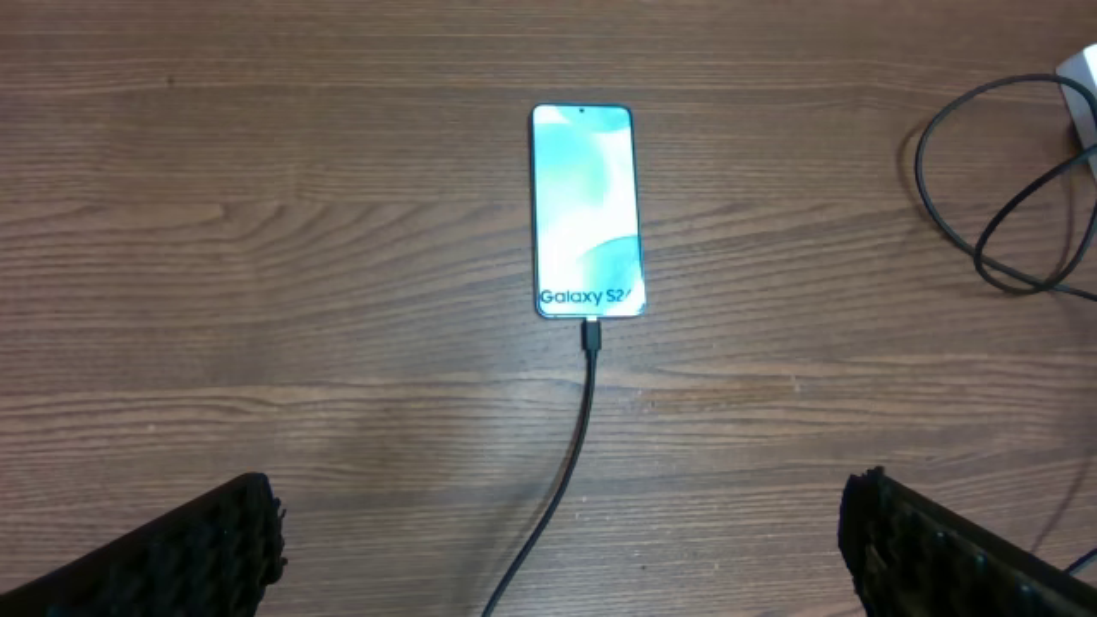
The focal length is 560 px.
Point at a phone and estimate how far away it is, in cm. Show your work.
Pixel: (588, 254)
Endpoints: (585, 105), (591, 316)
Size in pixels = √((591 - 585)² + (316 - 105)²) = 211 px
True size ≈ 15.7 cm
Depth = focal length × true size / size in pixels = 560 × 15.7 / 211 = 41.7 cm
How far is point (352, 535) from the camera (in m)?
0.343
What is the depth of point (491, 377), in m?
0.372
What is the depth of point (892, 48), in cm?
46.4
